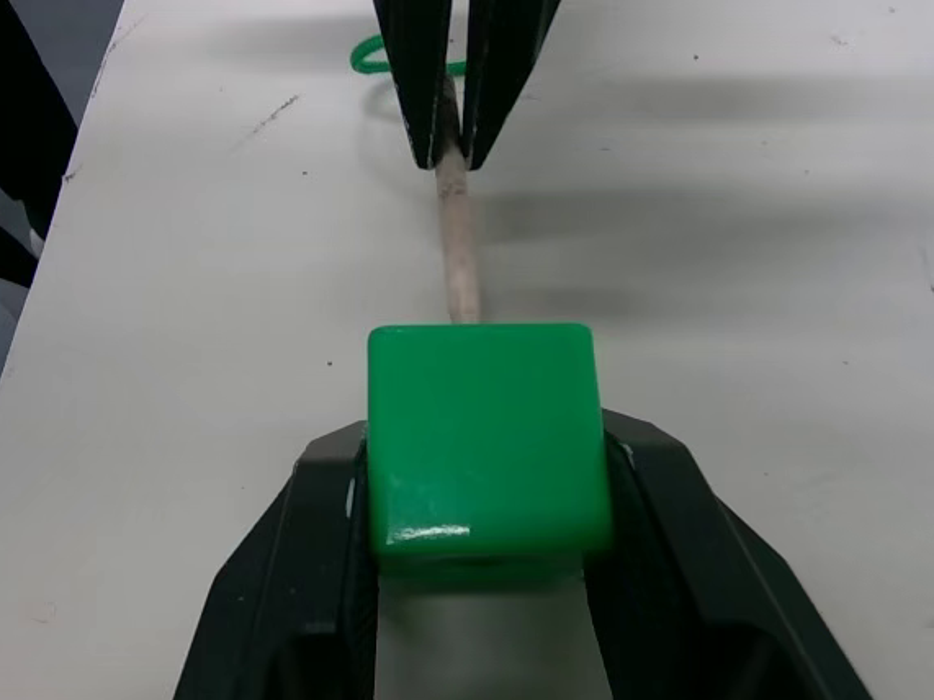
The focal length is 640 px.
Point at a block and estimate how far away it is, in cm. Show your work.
Location: (484, 421)
Edges: (368, 457), (603, 453)
Span in pixels = √((603 - 368)² + (457 - 453)²) = 235 px
Actual span ≈ 2.8 cm
Distance = focal length × actual span / span in pixels = 640 × 2.8 / 235 = 7.6 cm
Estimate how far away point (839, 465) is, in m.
0.103
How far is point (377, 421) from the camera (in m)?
0.078
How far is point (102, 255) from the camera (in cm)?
12.8
